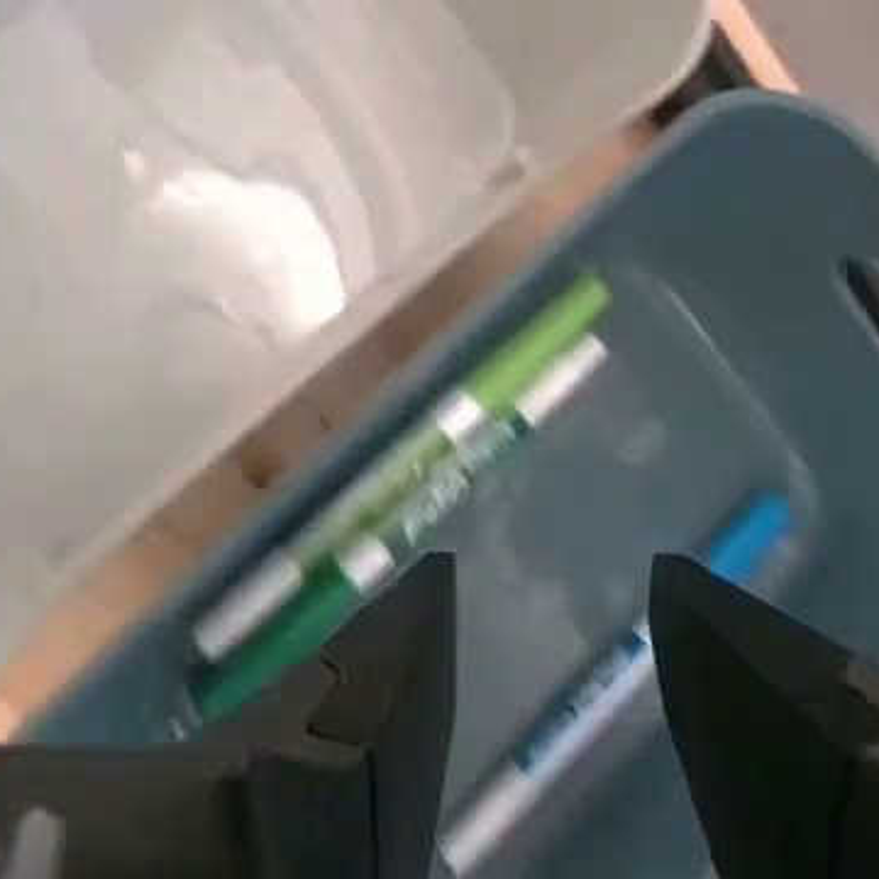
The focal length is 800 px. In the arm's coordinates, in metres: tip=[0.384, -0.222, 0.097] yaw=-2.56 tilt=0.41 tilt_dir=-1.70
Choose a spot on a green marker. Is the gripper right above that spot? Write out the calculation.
Green marker: pixel (406, 516)
Spot straight below the gripper: (423, 499)
Gap right in the image ≈ -0.004 m
Gap up in the image ≈ -0.004 m
Image right, in the arm's axes = (cos(yaw), sin(yaw)) = (cos(-2.56), sin(-2.56)) = (-0.836, -0.549)
Image up, in the arm's axes = (-sin(yaw), cos(yaw)) = (0.549, -0.836)
Move = gap right · image right + gap up · image up = -0.004 · (-0.836, -0.549) + (-0.004) · (0.549, -0.836) = (0.001, 0.006) m
Target = tip + move = (0.384, -0.222) + (0.001, 0.006) = (0.385, -0.216) m
Distance to move = √(0.001² + 0.006²) = 0.006 m
Lined up (within 0.02 m)? 0.006 < 0.02, so yes
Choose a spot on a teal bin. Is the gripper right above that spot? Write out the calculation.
Teal bin: pixel (843, 440)
Spot straight below the gripper: (423, 499)
Gap right in the image ≈ 0.109 m
Gap up in the image ≈ 0.015 m
Image right, in the arm's axes = (cos(yaw), sin(yaw)) = (cos(-2.56), sin(-2.56)) = (-0.836, -0.549)
Image up, in the arm's axes = (-sin(yaw), cos(yaw)) = (0.549, -0.836)
Move = gap right · image right + gap up · image up = 0.109 · (-0.836, -0.549) + 0.015 · (0.549, -0.836) = (-0.083, -0.072) m
Target = tip + move = (0.384, -0.222) + (-0.083, -0.072) = (0.301, -0.294) m
Distance to move = √((-0.083)² + (-0.072)²) = 0.110 m
Lined up (within 0.02 m)? 0.110 ≥ 0.02, so no
